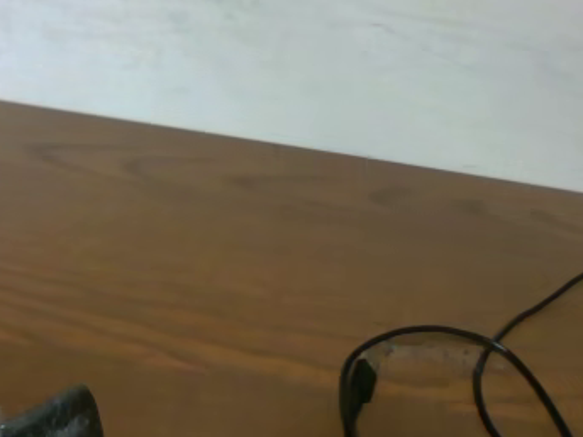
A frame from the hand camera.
- What's the camera's distance to the surface at (x=163, y=243)? Reply in plain English.
- Seen from the camera, the surface at (x=163, y=243) lies at a depth of 441 millimetres.
- For this image, determine the depth of the surface at (x=394, y=392). Reply in plain English.
- The range from the camera to the surface at (x=394, y=392) is 318 millimetres.
- i need the depth for the surface at (x=134, y=405)
Reply in plain English.
- The distance between the lens and the surface at (x=134, y=405) is 304 millimetres.
- Which lies at the greater depth: the surface at (x=285, y=41) or the surface at (x=305, y=331)? Reply in plain English.
- In terms of distance to the camera, between the surface at (x=285, y=41) and the surface at (x=305, y=331) the larger belongs to the surface at (x=285, y=41).
